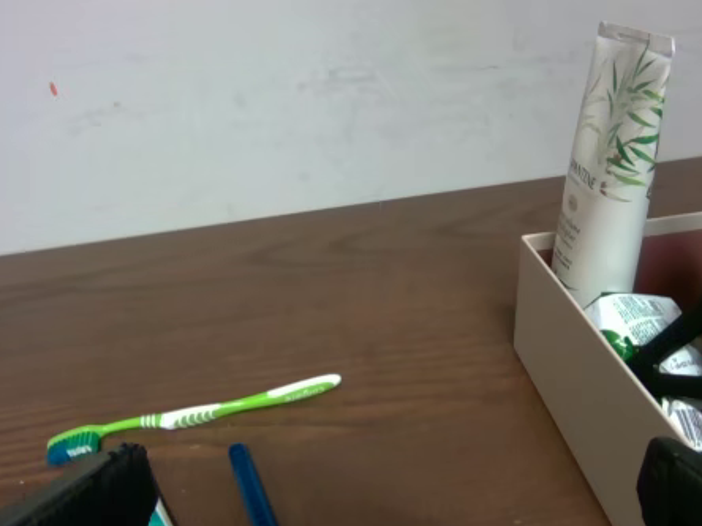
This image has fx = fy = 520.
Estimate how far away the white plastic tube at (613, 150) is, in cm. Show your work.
Real size: about 13.7 cm
Opposite edges: (587, 303), (634, 31)
Size in pixels = sqrt((634 - 587)^2 + (303 - 31)^2) = 276 px
Depth = focal length * real size / size in pixels = 520 * 13.7 / 276 = 25.8 cm
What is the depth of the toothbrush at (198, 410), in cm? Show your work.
Real size: about 18.0 cm
Opposite edges: (48, 451), (332, 374)
Size in pixels = sqrt((332 - 48)^2 + (451 - 374)^2) = 294 px
Depth = focal length * real size / size in pixels = 520 * 18.0 / 294 = 31.8 cm
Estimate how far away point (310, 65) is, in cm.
53.2
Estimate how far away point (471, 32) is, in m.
0.54
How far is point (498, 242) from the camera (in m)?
0.51
